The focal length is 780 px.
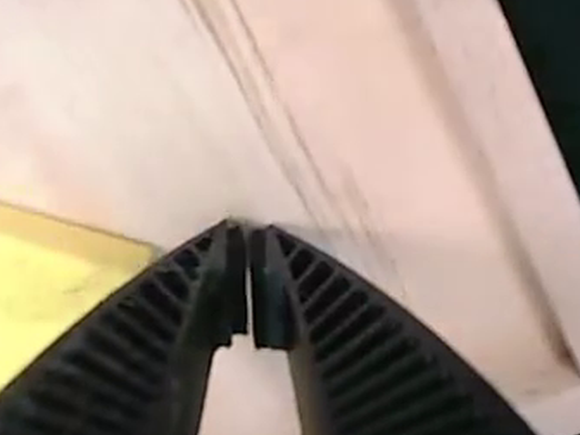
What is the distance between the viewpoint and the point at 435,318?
0.442ft

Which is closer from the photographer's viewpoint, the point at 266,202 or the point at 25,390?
the point at 25,390

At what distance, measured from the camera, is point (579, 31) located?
110mm

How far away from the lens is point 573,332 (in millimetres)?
135

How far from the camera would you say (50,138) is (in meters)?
0.119

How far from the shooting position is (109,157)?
12.1 centimetres

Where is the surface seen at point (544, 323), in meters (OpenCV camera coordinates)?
(0.043, 0.018, 0.135)

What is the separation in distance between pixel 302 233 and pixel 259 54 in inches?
1.21

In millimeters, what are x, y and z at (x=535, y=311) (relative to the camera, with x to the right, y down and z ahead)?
(41, 16, 133)

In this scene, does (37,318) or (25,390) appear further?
(37,318)

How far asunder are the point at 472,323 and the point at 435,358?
3.7cm

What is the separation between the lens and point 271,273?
116 mm

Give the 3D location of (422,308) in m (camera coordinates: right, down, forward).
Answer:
(0.022, 0.015, 0.134)

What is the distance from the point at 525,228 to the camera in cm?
12.4

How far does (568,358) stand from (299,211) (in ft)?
0.183

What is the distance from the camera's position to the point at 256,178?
121 millimetres

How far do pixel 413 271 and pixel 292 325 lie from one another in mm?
30

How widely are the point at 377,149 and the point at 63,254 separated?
53 millimetres

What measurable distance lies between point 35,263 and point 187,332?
3.6 centimetres

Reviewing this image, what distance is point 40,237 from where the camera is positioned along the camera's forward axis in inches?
4.95
